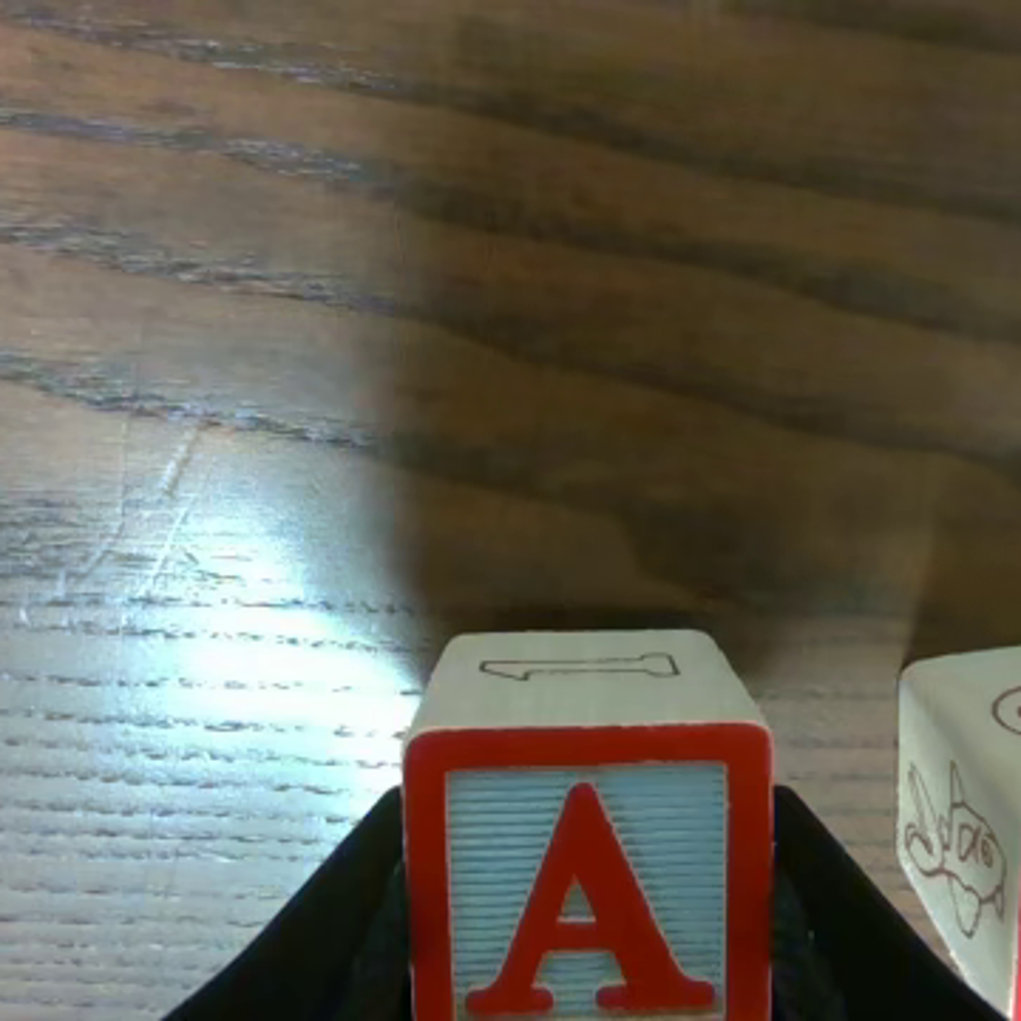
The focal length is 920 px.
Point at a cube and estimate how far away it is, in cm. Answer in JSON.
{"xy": [591, 735], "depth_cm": 7.2}
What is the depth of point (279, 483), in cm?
10.0
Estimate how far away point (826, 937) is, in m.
0.07
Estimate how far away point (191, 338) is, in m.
0.10
